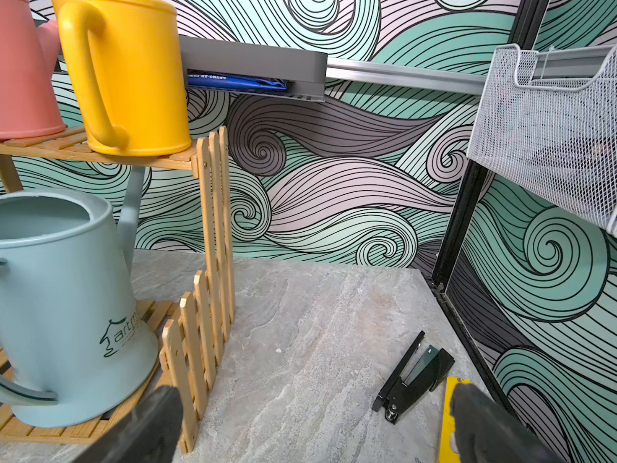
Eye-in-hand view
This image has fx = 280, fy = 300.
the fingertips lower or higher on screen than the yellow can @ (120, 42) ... lower
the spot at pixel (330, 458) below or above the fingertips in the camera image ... below
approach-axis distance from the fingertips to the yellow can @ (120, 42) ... 8.0 in
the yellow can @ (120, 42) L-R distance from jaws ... 6.1 in to the left
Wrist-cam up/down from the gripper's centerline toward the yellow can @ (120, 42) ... up
